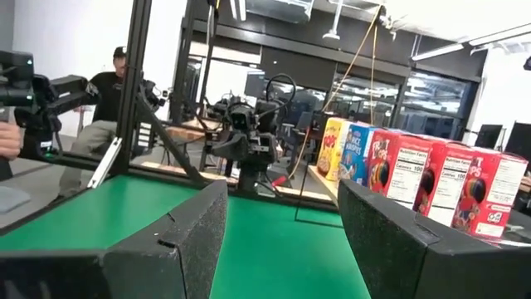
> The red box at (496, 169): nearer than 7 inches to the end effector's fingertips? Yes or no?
no
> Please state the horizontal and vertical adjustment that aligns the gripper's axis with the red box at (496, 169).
right: 11.2 inches and down: 3.5 inches
